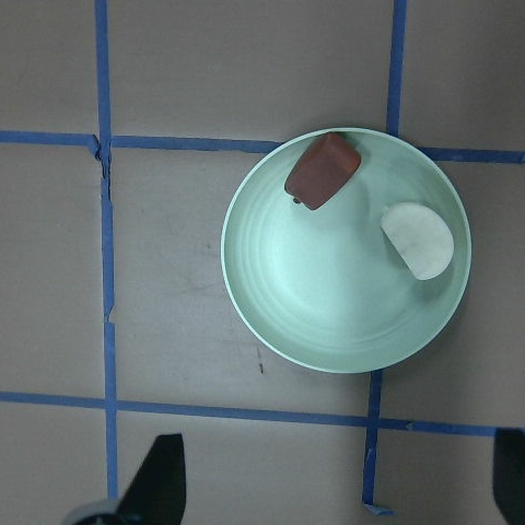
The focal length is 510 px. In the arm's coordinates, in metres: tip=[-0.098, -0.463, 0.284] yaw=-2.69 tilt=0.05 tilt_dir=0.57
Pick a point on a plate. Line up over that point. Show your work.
Plate: at (318, 283)
Spot straight below the gripper: (330, 292)
Offset right in the picture ≈ -0.009 m
Offset up in the picture ≈ 0.008 m
Picture right, in the arm's axes = (cos(yaw), sin(yaw)) = (cos(-2.69), sin(-2.69)) = (-0.900, -0.436)
Picture up, in the arm's axes = (-sin(yaw), cos(yaw)) = (0.436, -0.900)
Move = offset right · picture right + offset up · picture up = -0.009 · (-0.900, -0.436) + 0.008 · (0.436, -0.900) = (0.012, -0.003) m
Goal = tip + move = (-0.098, -0.463) + (0.012, -0.003) = (-0.086, -0.466) m
Length of the move = √(0.012² + (-0.003)²) = 0.012 m
Lined up already (within 0.02 m)? 0.012 < 0.02, so yes
